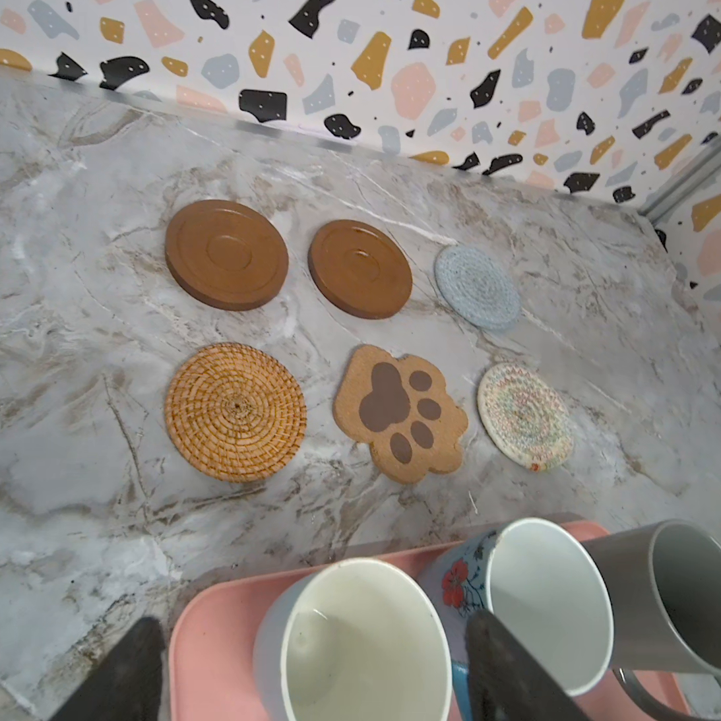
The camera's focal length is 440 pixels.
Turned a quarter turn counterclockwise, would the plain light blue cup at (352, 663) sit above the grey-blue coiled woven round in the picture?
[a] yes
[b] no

[b] no

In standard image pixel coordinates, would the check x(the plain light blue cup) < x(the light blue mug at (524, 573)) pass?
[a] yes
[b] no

[a] yes

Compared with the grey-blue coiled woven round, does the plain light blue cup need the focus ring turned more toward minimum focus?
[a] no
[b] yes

[b] yes

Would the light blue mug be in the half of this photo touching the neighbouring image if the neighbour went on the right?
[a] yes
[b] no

[a] yes

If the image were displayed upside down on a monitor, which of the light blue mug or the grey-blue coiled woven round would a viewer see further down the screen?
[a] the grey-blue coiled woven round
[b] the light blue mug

[a] the grey-blue coiled woven round

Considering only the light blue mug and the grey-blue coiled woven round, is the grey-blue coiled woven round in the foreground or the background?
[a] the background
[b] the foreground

[a] the background

